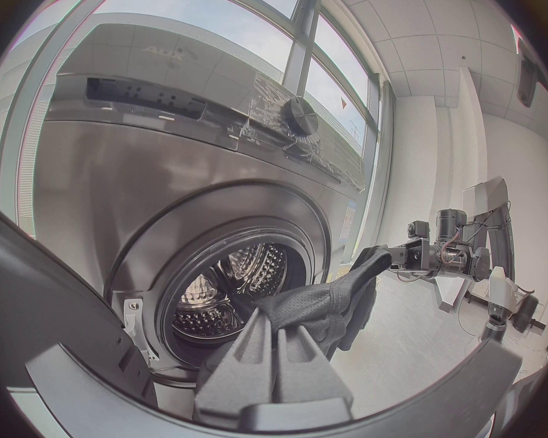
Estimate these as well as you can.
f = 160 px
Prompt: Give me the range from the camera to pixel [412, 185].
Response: 166.5 centimetres

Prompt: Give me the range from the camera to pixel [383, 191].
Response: 184.9 centimetres

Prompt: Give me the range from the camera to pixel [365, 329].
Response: 78.4 centimetres

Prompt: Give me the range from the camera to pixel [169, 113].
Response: 10.7 centimetres

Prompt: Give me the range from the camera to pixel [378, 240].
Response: 198.4 centimetres

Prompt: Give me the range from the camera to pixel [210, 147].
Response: 14.2 centimetres

